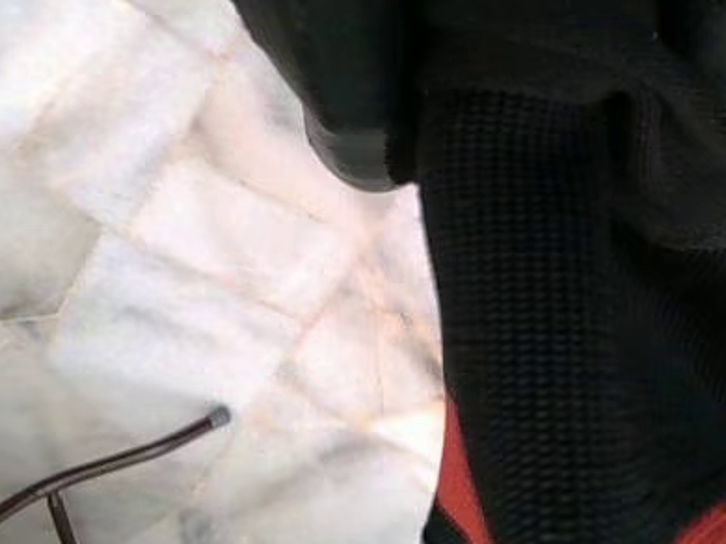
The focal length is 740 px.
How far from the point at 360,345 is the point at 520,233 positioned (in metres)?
0.944

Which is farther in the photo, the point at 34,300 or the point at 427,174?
the point at 34,300

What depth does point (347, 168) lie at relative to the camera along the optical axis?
0.313 feet

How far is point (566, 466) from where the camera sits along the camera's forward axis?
61 mm

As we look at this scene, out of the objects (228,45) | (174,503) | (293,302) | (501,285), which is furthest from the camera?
(174,503)

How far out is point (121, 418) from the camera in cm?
109.8

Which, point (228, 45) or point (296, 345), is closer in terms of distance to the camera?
point (228, 45)

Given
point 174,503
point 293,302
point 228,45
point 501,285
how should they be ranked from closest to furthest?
1. point 501,285
2. point 228,45
3. point 293,302
4. point 174,503

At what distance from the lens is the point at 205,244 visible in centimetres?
94.4

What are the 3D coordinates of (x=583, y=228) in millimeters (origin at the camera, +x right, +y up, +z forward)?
(18, 4, 59)

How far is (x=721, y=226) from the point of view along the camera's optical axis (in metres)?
0.070

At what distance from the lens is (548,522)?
65 mm

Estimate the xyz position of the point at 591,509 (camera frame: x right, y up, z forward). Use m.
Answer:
(0.020, -0.020, 0.063)

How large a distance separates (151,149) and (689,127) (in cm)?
88.4

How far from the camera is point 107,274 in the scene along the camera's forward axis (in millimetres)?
977

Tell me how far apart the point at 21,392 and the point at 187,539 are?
0.349 meters

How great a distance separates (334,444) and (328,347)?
16.9 cm

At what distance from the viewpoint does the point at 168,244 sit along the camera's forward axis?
37.40 inches

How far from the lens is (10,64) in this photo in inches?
34.26

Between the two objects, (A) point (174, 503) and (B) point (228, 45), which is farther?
(A) point (174, 503)

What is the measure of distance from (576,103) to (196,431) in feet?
3.399

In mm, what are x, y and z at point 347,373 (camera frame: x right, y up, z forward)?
(-20, -136, 1019)

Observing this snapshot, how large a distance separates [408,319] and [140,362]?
1.205ft
